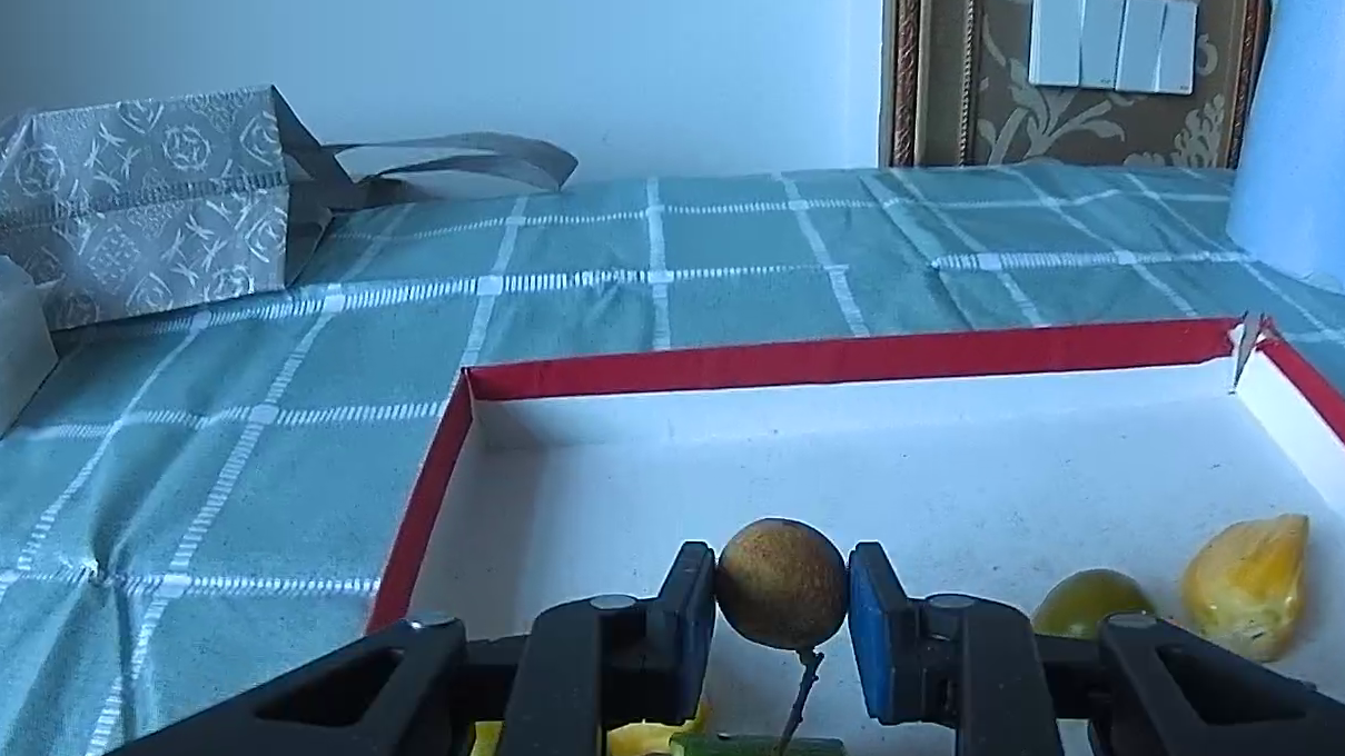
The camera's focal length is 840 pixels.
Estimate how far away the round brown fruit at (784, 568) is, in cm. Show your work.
Actual size ≈ 2.2 cm
Edges: (773, 646), (791, 521)
Size in pixels = √((791 − 773)² + (646 − 521)²) = 126 px
Distance = focal length × actual size ÷ size in pixels = 840 × 2.2 ÷ 126 = 14.7 cm
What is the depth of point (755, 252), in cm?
45.9
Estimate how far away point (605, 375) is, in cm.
28.7
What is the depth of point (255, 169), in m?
0.388
